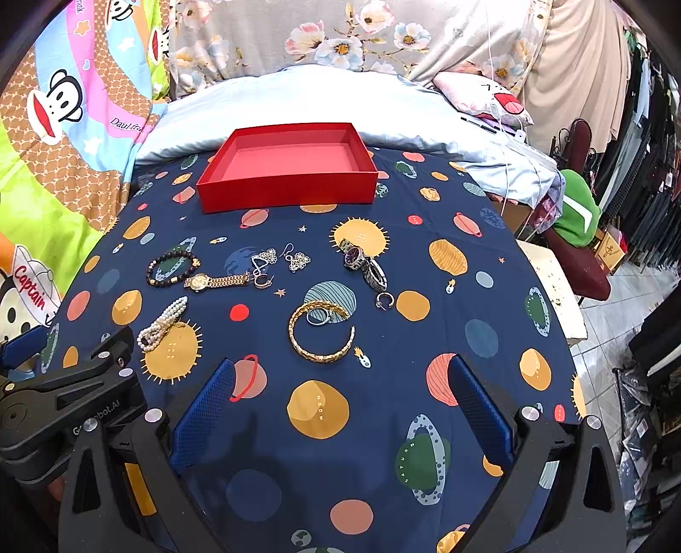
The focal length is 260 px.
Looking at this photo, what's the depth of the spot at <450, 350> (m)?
0.222 m

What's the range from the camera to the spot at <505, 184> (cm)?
53.1 cm

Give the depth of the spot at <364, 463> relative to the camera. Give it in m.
0.161 m

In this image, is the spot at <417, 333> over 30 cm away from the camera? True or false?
false

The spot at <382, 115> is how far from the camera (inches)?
22.8 in

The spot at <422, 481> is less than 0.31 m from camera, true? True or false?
true

